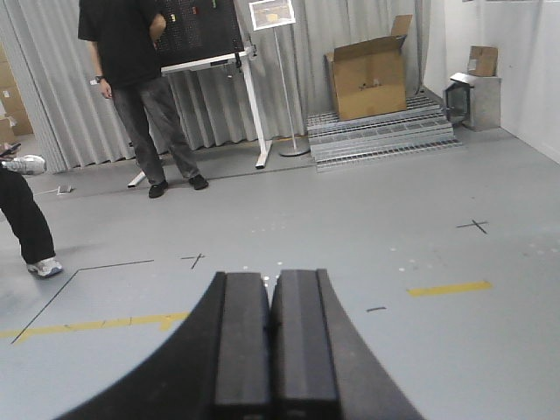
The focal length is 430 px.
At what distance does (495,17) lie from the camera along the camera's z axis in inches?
114.85

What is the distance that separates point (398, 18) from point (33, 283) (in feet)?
9.661

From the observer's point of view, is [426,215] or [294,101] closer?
[426,215]

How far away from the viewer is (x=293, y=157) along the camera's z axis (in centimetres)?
334.9

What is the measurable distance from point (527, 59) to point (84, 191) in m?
3.245

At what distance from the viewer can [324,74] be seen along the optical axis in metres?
3.730

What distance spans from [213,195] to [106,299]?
1.115m

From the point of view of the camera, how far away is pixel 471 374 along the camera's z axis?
1211 millimetres

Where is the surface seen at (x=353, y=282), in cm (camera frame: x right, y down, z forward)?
(32.9, 36.0, 171.0)

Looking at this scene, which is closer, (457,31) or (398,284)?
(398,284)

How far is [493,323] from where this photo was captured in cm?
137.6

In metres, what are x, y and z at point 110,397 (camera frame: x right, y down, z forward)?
(-0.026, 0.033, 0.071)

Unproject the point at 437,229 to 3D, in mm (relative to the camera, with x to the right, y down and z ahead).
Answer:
(757, 175, 1967)

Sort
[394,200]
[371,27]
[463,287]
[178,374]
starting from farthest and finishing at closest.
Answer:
[371,27] → [394,200] → [463,287] → [178,374]

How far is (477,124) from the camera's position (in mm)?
3106

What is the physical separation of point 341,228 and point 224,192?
1.025 m

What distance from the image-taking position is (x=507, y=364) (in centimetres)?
122.1

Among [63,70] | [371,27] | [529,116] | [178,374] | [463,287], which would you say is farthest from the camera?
[63,70]

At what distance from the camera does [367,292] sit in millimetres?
1632

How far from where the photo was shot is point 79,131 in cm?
405.6

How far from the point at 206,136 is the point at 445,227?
8.147 ft

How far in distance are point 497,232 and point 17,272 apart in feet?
7.872

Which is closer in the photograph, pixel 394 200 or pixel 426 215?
pixel 426 215
